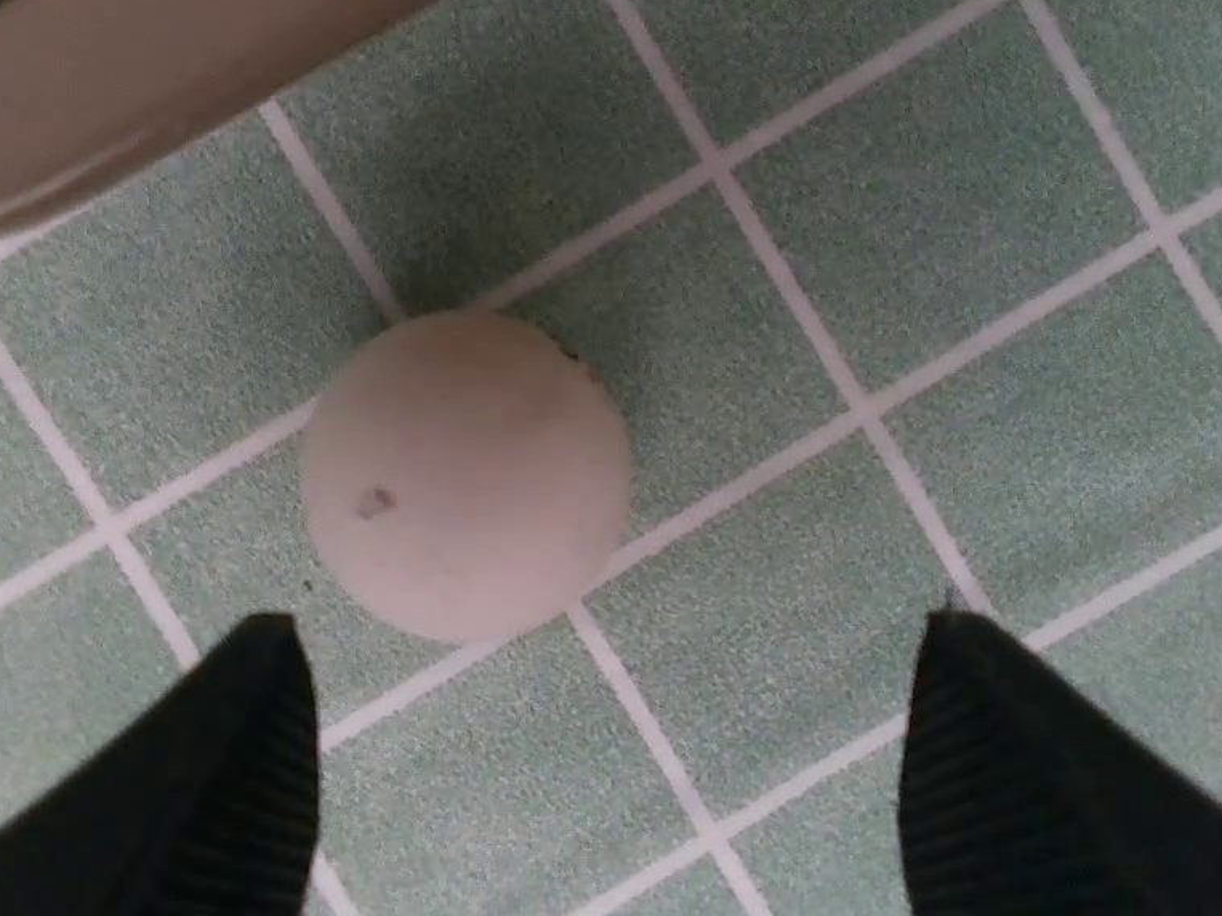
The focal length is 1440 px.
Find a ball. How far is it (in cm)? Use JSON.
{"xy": [468, 470], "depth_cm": 15.5}
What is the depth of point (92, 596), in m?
0.192
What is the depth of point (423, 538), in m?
0.156
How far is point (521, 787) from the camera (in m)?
0.194
